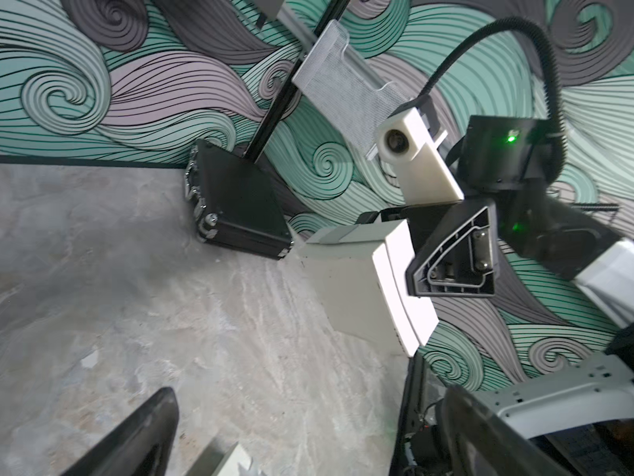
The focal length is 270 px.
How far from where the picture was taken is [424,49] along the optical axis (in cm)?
63.2

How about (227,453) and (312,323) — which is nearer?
(227,453)

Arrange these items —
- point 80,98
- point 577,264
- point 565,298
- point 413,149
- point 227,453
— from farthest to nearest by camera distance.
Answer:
point 565,298
point 80,98
point 227,453
point 577,264
point 413,149

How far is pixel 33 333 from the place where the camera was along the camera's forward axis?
10.56 inches

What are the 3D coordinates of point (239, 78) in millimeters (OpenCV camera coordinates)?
(-186, -353, 635)

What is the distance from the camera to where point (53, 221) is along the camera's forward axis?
1.173ft

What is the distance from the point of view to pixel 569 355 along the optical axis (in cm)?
62.6

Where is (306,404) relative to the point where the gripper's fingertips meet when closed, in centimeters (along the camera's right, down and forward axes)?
(-1.5, 19.5, 32.5)

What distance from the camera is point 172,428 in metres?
0.087

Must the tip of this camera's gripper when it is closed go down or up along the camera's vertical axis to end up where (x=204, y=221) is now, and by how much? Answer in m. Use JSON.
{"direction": "up", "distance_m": 0.079}

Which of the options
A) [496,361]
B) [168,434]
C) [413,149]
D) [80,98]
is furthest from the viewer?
[496,361]

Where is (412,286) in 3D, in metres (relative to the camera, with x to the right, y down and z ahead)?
(0.059, 0.029, 0.166)

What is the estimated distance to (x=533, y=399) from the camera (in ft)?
1.286

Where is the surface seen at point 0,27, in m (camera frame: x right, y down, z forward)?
(-0.389, -0.242, 0.321)

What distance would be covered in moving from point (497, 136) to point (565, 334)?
623mm

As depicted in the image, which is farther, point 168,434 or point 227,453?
point 227,453

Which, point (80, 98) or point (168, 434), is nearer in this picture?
point (168, 434)

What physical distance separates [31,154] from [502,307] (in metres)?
0.992

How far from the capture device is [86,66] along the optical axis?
40.8 cm

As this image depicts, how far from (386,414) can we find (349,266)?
0.479 metres

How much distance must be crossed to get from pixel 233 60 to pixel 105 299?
0.516 meters

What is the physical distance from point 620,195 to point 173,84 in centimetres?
90.6

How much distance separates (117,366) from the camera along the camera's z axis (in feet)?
0.971

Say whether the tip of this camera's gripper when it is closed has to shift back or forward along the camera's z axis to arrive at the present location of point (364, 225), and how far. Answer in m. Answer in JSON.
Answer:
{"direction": "forward", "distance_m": 0.088}

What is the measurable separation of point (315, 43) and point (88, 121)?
49.9cm

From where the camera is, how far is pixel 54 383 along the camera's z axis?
0.833 feet

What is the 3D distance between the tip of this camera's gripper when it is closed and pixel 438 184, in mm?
191
